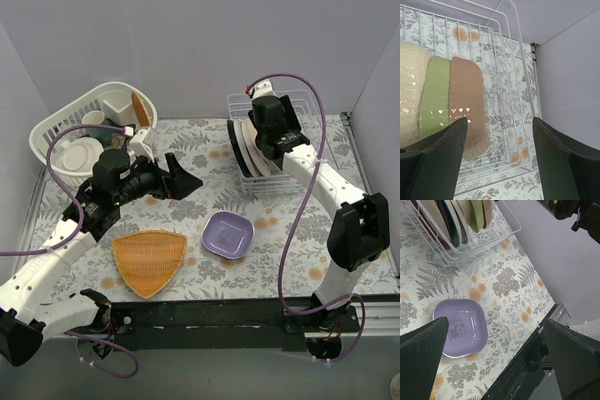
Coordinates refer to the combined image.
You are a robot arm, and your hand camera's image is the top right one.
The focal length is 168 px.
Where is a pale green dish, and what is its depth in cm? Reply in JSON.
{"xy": [435, 98], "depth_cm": 18.2}
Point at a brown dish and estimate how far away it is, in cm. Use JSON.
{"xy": [467, 110], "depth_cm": 19.0}
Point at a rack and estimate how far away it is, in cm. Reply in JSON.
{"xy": [507, 76], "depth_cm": 47.7}
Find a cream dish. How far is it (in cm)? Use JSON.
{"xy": [403, 93], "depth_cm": 17.2}
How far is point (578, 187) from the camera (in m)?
0.06
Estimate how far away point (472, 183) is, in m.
0.36
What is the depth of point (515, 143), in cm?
45.3
